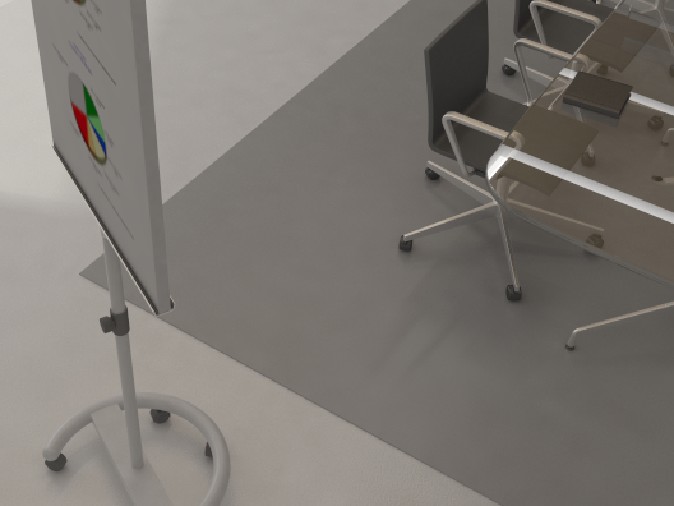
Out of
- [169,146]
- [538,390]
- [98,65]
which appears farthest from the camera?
[169,146]

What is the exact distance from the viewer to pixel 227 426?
11.5 feet

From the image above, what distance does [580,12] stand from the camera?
4120mm

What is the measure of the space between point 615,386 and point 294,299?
3.60 feet

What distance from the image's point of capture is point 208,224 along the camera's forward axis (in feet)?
13.7

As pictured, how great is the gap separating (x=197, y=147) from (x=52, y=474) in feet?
5.18

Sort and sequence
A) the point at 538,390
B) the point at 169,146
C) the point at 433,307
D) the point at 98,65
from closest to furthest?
the point at 98,65
the point at 538,390
the point at 433,307
the point at 169,146

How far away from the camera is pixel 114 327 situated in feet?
9.34

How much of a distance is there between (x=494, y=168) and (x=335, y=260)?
916 millimetres

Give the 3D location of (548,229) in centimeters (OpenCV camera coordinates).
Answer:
(59, -7, 314)

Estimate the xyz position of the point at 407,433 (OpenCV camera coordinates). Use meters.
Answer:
(0.22, 0.55, 3.51)

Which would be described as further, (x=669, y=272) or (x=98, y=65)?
(x=669, y=272)

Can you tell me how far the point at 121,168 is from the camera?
2.31 meters

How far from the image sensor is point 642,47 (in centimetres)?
382

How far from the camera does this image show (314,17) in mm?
5243

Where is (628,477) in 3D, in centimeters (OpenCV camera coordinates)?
(86, 66, 342)

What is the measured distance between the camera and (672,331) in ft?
12.7

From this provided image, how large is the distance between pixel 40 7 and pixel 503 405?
192 cm

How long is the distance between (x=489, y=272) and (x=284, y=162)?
95 cm

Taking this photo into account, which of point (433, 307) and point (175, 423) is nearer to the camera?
point (175, 423)

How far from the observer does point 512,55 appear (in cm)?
505

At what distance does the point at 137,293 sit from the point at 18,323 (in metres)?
0.40

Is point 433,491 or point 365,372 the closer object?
point 433,491
